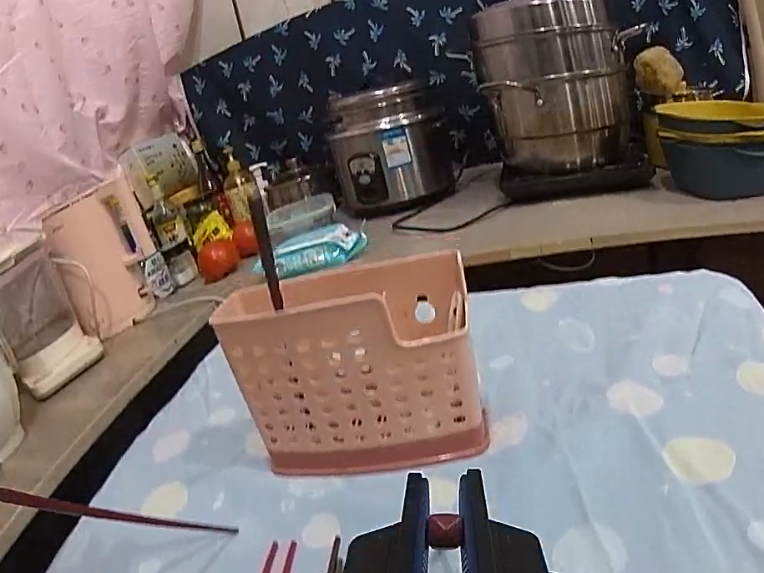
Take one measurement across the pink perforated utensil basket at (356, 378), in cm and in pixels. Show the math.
Real span ≈ 16.0 cm
Edge pixels: (332, 270), (366, 471)
Apparent span = √((366 - 332)² + (471 - 270)²) = 204 px
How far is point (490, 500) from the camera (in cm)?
34.8
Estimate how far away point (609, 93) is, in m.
0.785
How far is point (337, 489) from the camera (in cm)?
38.9
